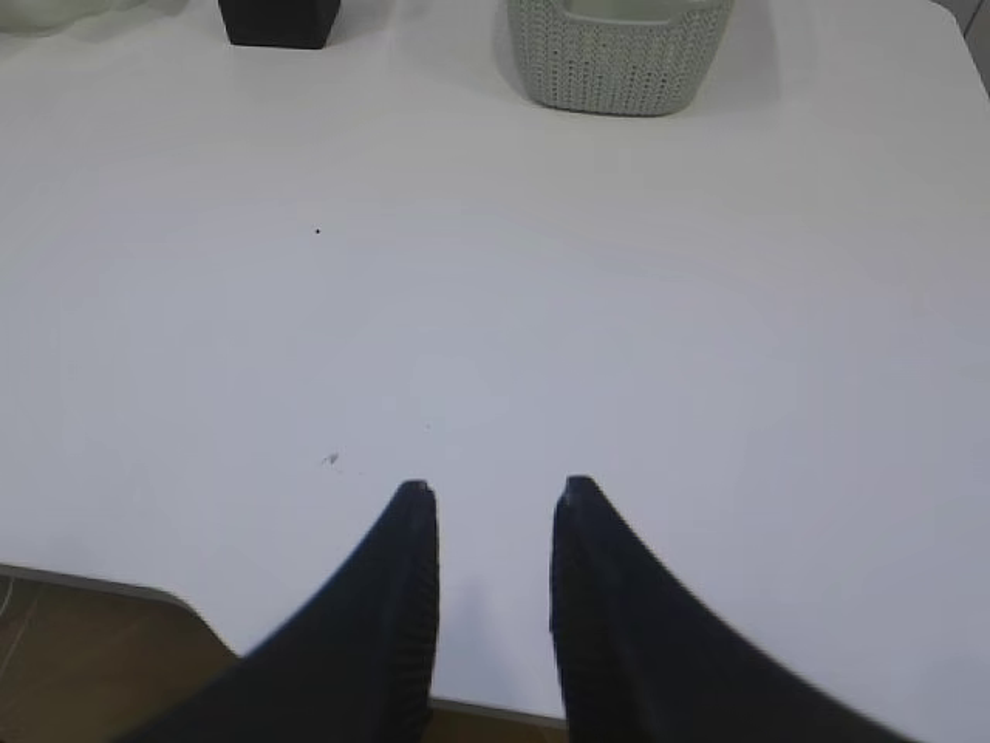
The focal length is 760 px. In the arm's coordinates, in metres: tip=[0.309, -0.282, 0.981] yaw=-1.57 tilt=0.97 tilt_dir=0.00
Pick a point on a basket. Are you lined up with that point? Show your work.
Basket: at (621, 56)
Where the gripper would land if lowered vertically: (483, 687)
Gap right in the picture ≈ 0.093 m
Gap up in the picture ≈ 0.366 m
Picture right, in the arm's axes = (cos(yaw), sin(yaw)) = (cos(-1.57), sin(-1.57)) = (0.001, -1.000)
Picture up, in the arm's axes = (-sin(yaw), cos(yaw)) = (1.000, 0.001)
Move = gap right × picture right + gap up × picture up = 0.093 × (0.001, -1.000) + 0.366 × (1.000, 0.001) = (0.366, -0.093) m
New position = tip + move = (0.309, -0.282) + (0.366, -0.093) = (0.675, -0.375) m
Distance to move = √(0.366² + (-0.093)²) = 0.378 m
Lined up (within 0.02 m)? 0.378 ≥ 0.02, so no
